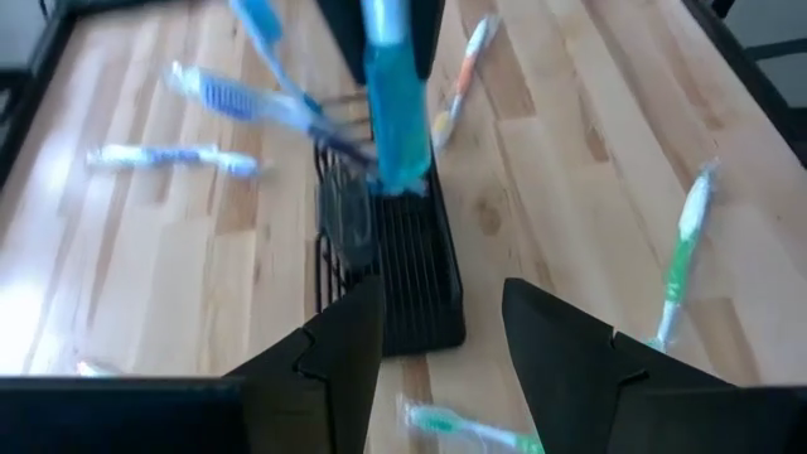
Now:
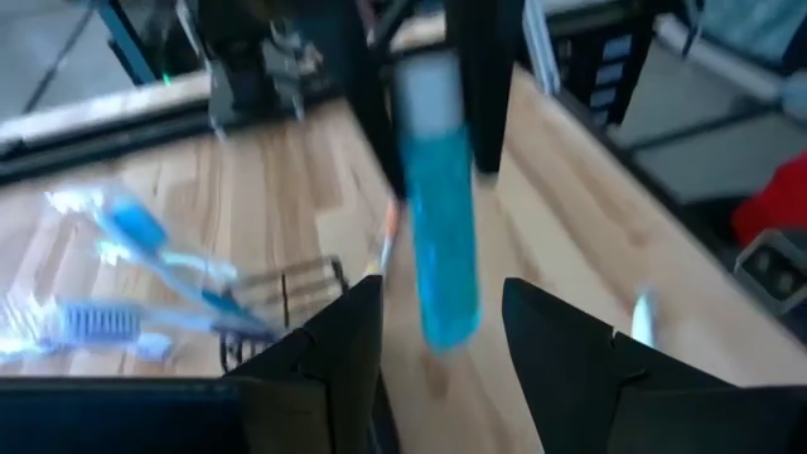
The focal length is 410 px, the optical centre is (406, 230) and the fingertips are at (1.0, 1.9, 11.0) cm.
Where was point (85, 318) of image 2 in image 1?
[218, 93]
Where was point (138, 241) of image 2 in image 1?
[260, 29]
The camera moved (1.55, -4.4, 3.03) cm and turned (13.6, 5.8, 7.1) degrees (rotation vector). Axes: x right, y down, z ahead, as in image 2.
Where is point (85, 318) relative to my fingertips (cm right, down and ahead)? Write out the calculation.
Match in image 1: (218, 93)
Lens distortion: small
Corrected for the turn = (218, 93) rotated by (-13.6, -5.8, -7.1) degrees = (165, 217)
Shift in y = 217 - 318 = -101 px
Pixels from centre = 217 - 230 = -13 px
Depth = (focal length * move down - pixels from centre * move ahead) / shift = (410 * (-4.4) - (-13) * 3.03) / (-101) = (-1804 - (-39.39)) / (-101) = -1764.61 / (-101) = 17.5 cm
Right of the camera: about -13.9 cm
Down from the camera: about 3.8 cm
From the fingertips = (right, down, depth) - fingertips = (-13.9, 3.8, 17.5) - (1.0, 1.9, 11.0) = (-14.9, 1.9, 6.5) cm
Between the fingers? no
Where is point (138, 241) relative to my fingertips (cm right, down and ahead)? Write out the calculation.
Match in image 1: (260, 29)
Lens distortion: small
Corrected for the turn = (260, 29) rotated by (-13.6, -5.8, -7.1) degrees = (207, 154)
Shift in y = 154 - 241 = -87 px
Pixels from centre = 154 - 230 = -76 px
Depth = (focal length * move down - pixels from centre * move ahead) / shift = (410 * (-4.4) - (-76) * 3.03) / (-87) = (-1804 - (-230.28)) / (-87) = -1573.72 / (-87) = 18.1 cm
Right of the camera = (x - centre x) * depth / focal length = (138 - 406) * 18.1 / 410 = -11.8 cm
Down from the camera = (y - centre y) * depth / focal length = (241 - 230) * 18.1 / 410 = 0.5 cm
From the fingertips = (right, down, depth) - fingertips = (-11.8, 0.5, 18.1) - (1.0, 1.9, 11.0) = (-12.8, -1.4, 7.1) cm
Between the fingers? no
